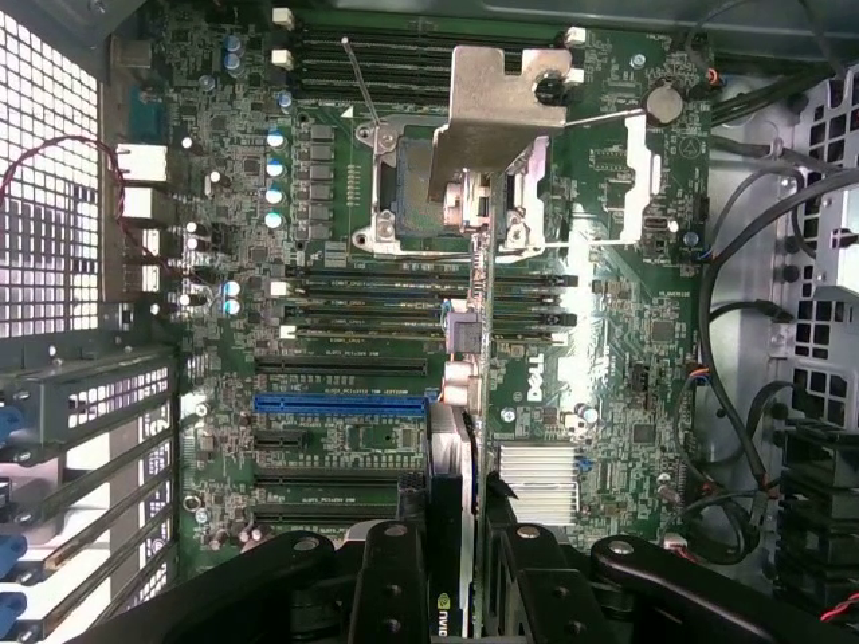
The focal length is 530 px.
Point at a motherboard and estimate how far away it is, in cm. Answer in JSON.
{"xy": [320, 311], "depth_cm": 27.8}
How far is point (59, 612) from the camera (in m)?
0.186
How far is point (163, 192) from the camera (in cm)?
25.6
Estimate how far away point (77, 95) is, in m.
0.219
